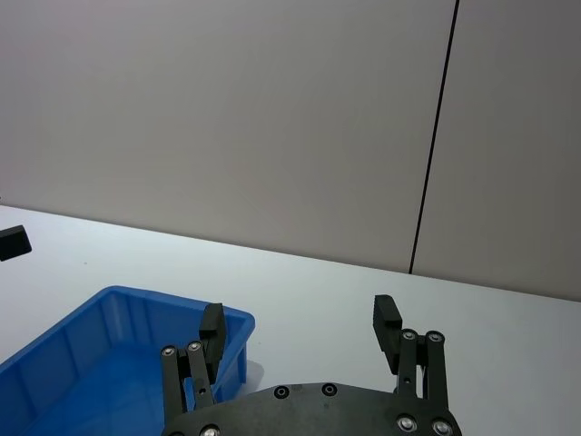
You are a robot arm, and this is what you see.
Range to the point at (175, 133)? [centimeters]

57cm

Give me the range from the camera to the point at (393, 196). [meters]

0.52m

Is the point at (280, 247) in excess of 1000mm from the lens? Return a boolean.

false

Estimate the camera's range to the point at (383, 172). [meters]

0.52m

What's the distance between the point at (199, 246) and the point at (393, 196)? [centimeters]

33cm

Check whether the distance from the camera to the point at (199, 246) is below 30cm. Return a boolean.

false

